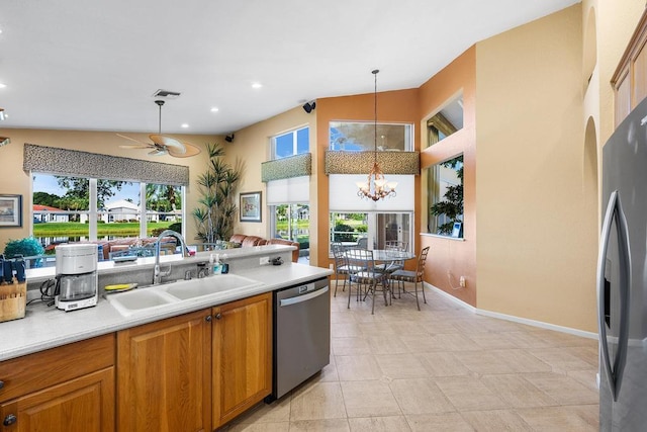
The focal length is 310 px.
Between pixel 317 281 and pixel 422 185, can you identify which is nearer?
pixel 317 281

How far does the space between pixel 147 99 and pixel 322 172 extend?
3231mm

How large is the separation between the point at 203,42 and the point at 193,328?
3.32 metres

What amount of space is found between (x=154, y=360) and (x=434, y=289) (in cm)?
473

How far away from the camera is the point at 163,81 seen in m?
4.52

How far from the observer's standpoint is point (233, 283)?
2.34 m

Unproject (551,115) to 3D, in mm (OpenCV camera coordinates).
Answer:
(2675, -1174, 3600)

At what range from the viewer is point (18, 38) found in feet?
10.7

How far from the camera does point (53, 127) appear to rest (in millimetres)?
6234

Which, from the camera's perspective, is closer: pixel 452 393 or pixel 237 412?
pixel 237 412

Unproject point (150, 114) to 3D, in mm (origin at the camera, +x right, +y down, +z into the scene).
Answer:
(-3379, -1971, 5980)

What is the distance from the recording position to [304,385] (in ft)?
8.05

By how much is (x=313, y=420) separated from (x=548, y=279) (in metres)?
3.23

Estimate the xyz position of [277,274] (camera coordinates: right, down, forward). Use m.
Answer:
(-0.37, 0.48, 2.49)

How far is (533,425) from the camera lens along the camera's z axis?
79.2 inches

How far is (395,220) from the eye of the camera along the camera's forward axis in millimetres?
5977

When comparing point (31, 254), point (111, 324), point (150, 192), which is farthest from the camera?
point (150, 192)

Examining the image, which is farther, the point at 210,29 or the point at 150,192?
the point at 150,192

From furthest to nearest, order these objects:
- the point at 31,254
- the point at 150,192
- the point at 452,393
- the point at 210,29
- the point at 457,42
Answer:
the point at 150,192, the point at 31,254, the point at 457,42, the point at 210,29, the point at 452,393

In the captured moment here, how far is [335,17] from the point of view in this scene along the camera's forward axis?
10.7 ft

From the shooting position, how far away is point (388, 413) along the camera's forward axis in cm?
214

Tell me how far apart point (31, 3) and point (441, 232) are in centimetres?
579

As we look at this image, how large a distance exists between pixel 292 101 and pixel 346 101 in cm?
101
